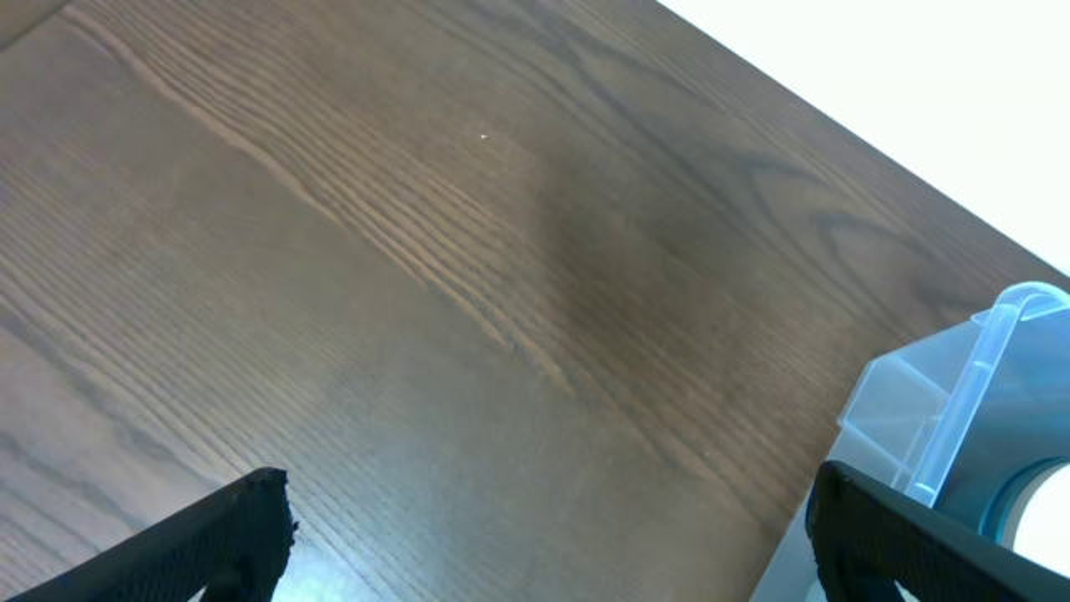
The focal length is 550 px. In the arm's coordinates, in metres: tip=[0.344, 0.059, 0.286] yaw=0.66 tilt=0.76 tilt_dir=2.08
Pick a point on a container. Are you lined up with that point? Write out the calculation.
Container: at (957, 412)
Spot straight below the gripper: (471, 472)
Offset right in the image ≈ 0.254 m
Offset up in the image ≈ 0.035 m
Image right, in the arm's axes = (cos(yaw), sin(yaw)) = (cos(0.66), sin(0.66)) = (0.790, 0.613)
Image up, in the arm's axes = (-sin(yaw), cos(yaw)) = (-0.613, 0.790)
Move = offset right × image right + offset up × image up = 0.254 × (0.790, 0.613) + 0.035 × (-0.613, 0.790) = (0.179, 0.183) m
Goal = tip + move = (0.344, 0.059) + (0.179, 0.183) = (0.523, 0.242) m
Length of the move = √(0.179² + 0.183²) = 0.256 m
Lined up (within 0.02 m)? 0.256 ≥ 0.02, so no
